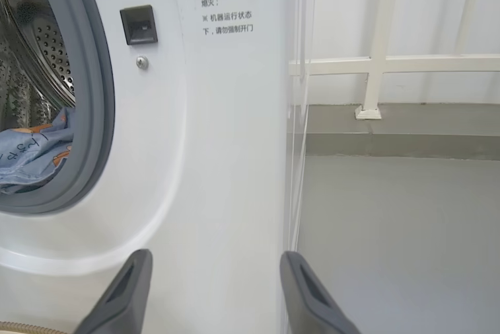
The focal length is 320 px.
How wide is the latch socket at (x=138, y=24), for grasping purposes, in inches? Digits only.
0.8
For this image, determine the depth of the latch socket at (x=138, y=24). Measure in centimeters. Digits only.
20.3
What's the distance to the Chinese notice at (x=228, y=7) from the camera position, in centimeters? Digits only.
16.8
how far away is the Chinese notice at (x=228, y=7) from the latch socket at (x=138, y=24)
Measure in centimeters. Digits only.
6.7
